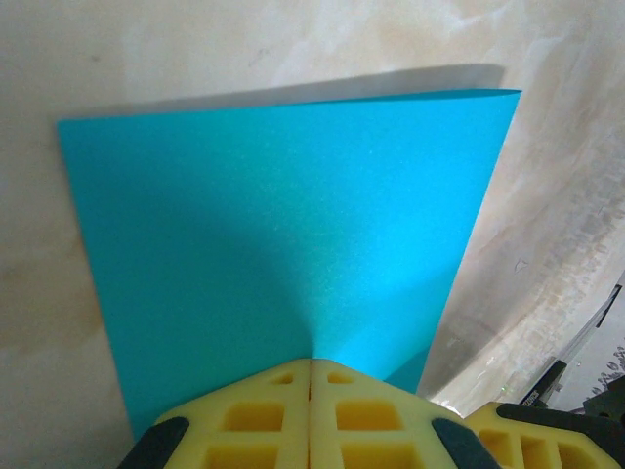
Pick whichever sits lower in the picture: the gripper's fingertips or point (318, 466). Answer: point (318, 466)
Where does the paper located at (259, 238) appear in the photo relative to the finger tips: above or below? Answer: above
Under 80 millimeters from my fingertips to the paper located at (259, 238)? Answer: yes
